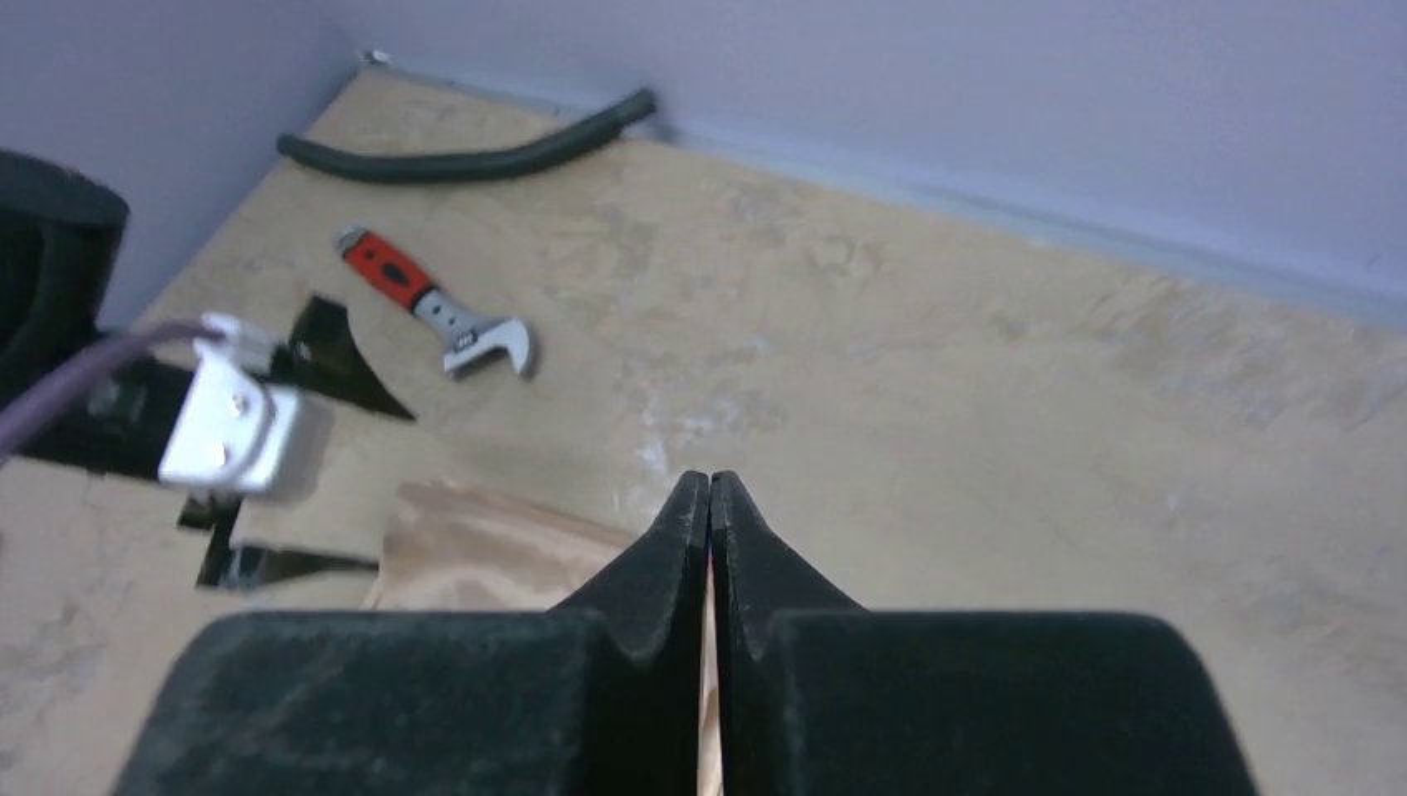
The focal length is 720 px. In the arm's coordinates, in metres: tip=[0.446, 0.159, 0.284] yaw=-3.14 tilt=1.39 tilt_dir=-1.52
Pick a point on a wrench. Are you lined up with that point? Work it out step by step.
Wrench: pixel (477, 335)
Spot straight below the gripper: (844, 673)
Gap right in the image ≈ -0.246 m
Gap up in the image ≈ 0.240 m
Image right, in the arm's axes = (cos(yaw), sin(yaw)) = (cos(-3.14), sin(-3.14)) = (-1.000, -0.002)
Image up, in the arm's axes = (-sin(yaw), cos(yaw)) = (0.002, -1.000)
Move = gap right × image right + gap up × image up = -0.246 × (-1.000, -0.002) + 0.240 × (0.002, -1.000) = (0.246, -0.240) m
Goal = tip + move = (0.446, 0.159) + (0.246, -0.240) = (0.692, -0.081) m
Length of the move = √(0.246² + (-0.240)²) = 0.344 m
Lined up (within 0.02 m)? 0.344 ≥ 0.02, so no
